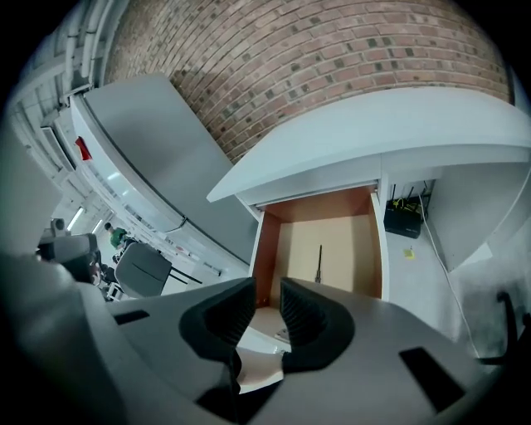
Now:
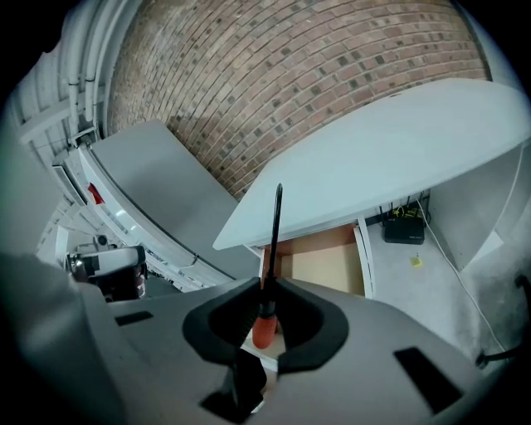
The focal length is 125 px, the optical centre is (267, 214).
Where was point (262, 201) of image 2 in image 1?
[272, 151]
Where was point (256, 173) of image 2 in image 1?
[260, 137]
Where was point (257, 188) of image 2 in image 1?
[261, 146]
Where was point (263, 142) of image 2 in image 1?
[273, 105]
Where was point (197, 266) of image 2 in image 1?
[185, 229]
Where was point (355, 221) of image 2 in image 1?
[375, 183]
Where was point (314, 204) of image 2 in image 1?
[345, 144]
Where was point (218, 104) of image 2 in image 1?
[231, 60]
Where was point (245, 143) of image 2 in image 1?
[253, 103]
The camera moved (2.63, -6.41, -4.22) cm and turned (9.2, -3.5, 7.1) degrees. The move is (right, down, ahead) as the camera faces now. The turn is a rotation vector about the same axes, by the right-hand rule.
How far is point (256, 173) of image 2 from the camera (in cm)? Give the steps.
In image 1: (260, 137)
Lens distortion: too large to triangulate
Depth by eye ≈ 80.4 cm
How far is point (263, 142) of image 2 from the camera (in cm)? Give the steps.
In image 1: (273, 105)
Lens distortion: too large to triangulate
Depth by eye ≈ 65.7 cm
